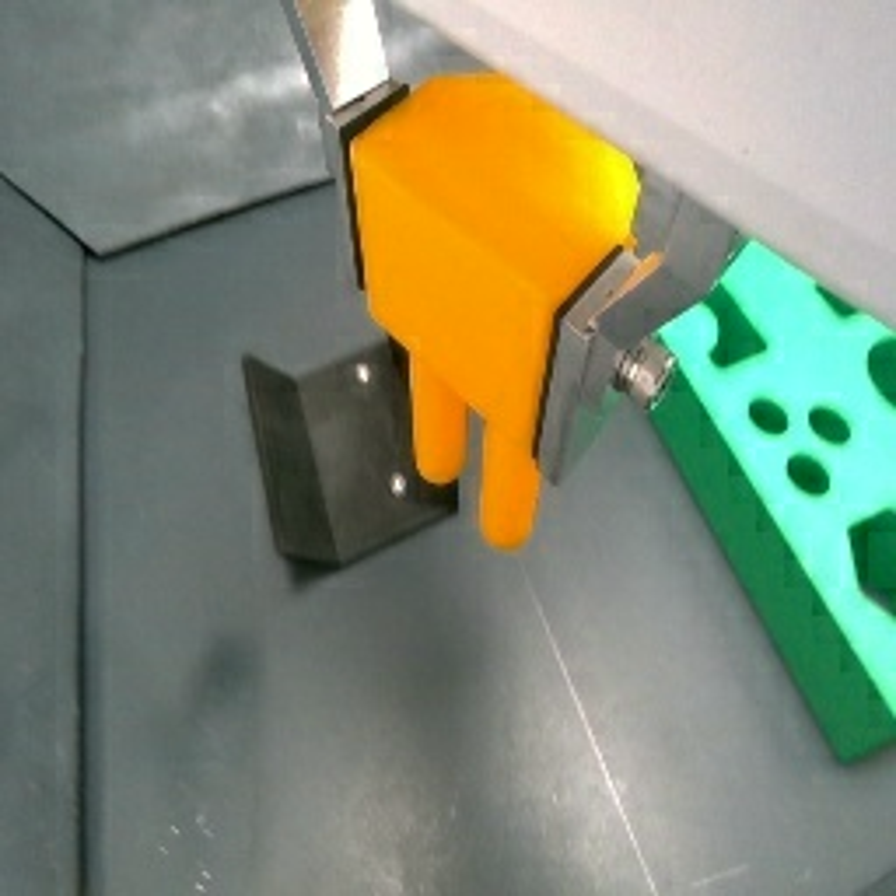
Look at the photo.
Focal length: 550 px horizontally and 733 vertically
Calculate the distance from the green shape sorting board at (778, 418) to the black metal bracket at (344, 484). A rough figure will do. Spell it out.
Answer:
twenty-six centimetres
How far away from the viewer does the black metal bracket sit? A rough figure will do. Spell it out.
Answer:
thirty-five centimetres
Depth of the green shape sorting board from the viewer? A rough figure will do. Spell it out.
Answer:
thirty-one centimetres
